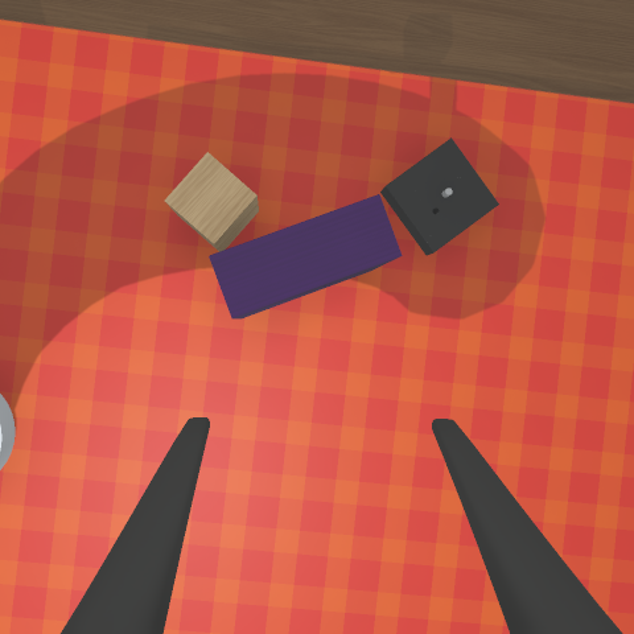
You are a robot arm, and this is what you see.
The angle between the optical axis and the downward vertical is 6°.
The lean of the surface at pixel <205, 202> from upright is 90°.
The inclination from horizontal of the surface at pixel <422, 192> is 0°.
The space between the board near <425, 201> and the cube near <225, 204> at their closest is 9.9 cm.
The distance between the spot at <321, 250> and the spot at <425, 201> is 12.5 cm.
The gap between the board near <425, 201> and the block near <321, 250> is 3.4 cm.
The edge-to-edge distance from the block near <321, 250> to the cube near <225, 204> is 1.4 cm.
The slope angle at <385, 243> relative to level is 0°.
